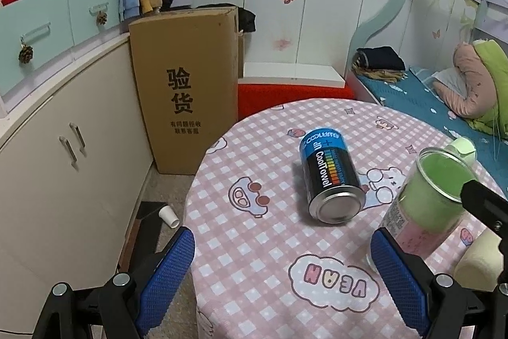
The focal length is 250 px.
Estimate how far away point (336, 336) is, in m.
0.19
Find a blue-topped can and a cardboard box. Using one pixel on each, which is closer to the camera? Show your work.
Blue-topped can: at (335, 193), depth ≈ 25.1 cm
Cardboard box: at (184, 53), depth ≈ 87.1 cm
Depths: 25.1 < 87.1
Closer: blue-topped can
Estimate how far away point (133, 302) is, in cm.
6.1
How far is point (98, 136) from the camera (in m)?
0.70
